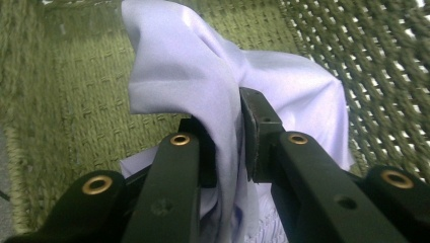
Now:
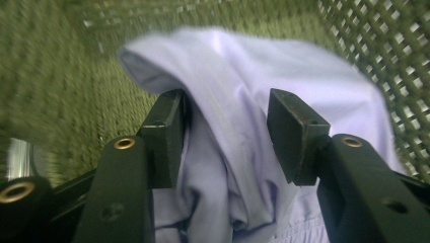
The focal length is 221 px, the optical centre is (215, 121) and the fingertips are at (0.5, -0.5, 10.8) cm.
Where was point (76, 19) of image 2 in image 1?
out of view
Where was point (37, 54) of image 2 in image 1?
out of view
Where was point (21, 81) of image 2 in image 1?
out of view
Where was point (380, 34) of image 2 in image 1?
[330, 26]
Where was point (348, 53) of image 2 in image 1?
[304, 43]
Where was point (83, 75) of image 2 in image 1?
[44, 56]
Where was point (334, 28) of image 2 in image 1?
[293, 20]
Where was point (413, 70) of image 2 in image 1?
[355, 55]
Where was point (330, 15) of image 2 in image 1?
[289, 7]
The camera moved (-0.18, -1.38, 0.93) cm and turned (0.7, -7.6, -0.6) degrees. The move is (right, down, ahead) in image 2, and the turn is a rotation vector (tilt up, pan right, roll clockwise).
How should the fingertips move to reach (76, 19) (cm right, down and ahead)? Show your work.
Same point in image 1: out of view, so can't triangulate
Estimated depth ≈ 20.4 cm
Right of the camera ≈ -13.0 cm
Down from the camera ≈ -9.6 cm
Offset = (right, down, depth) - fingertips = (-13.0, -9.6, 20.4) - (0.5, -0.5, 10.8) = (-13.5, -9.1, 9.6) cm
If I closed now, would that point be between the fingertips? no
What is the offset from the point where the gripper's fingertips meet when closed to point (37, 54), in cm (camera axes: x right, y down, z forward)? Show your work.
Same point in image 1: out of view, so can't triangulate
Estimated depth ≈ 13.4 cm
Right of the camera ≈ -10.9 cm
Down from the camera ≈ -4.2 cm
Offset = (right, down, depth) - fingertips = (-10.9, -4.2, 13.4) - (0.5, -0.5, 10.8) = (-11.4, -3.7, 2.6) cm
If I closed now, would that point be between the fingertips? no
